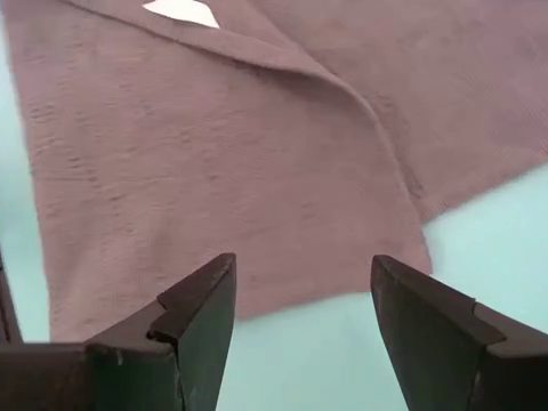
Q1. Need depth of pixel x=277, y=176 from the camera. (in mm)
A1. About 244 mm.

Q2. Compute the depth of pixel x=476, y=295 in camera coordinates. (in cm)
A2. About 19.5 cm.

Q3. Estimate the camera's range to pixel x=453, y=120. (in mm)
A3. About 216 mm.

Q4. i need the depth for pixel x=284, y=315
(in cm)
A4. About 22.5 cm.

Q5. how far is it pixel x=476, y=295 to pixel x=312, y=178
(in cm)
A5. About 11.2 cm.

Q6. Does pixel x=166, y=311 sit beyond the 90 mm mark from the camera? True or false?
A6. False.

